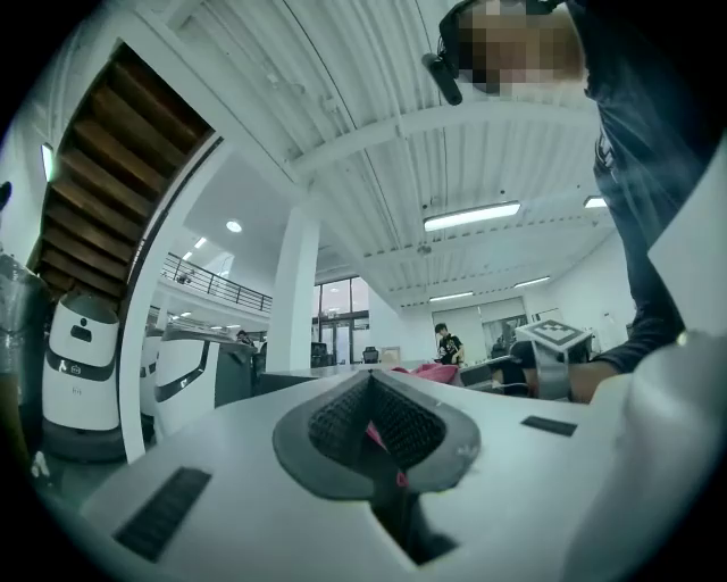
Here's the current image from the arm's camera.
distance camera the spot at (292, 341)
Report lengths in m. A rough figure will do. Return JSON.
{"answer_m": 1.1}
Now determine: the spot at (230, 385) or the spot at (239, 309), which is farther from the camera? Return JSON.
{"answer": "spot at (239, 309)"}
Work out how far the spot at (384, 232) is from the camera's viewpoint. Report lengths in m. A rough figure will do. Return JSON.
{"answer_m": 2.5}
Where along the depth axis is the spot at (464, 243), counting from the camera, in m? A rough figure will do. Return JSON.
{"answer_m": 2.6}
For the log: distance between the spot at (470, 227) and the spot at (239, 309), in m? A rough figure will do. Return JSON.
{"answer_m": 7.9}
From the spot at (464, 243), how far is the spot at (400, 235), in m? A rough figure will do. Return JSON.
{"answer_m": 1.1}
